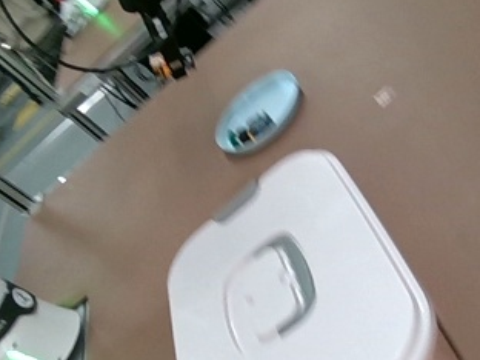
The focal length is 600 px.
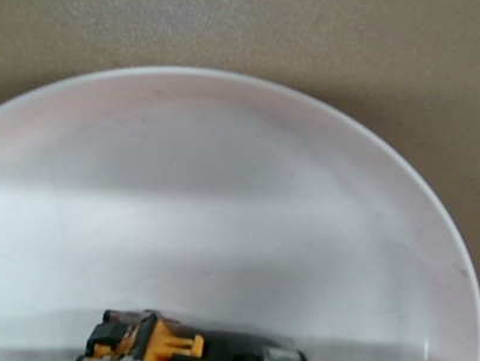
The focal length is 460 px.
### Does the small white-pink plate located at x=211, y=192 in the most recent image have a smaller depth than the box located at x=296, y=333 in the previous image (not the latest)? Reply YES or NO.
YES

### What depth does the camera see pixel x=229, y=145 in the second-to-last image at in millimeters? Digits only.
1088

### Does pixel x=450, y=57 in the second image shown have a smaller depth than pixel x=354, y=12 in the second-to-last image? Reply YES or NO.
YES

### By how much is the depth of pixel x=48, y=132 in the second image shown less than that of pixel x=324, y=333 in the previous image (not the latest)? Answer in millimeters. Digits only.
344

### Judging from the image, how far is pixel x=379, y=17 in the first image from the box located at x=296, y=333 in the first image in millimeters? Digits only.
736

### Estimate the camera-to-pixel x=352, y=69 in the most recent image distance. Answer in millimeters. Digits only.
132

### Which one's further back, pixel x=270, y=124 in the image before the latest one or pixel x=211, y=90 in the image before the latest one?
pixel x=211, y=90 in the image before the latest one

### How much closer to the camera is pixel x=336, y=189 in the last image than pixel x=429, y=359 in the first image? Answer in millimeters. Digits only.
277

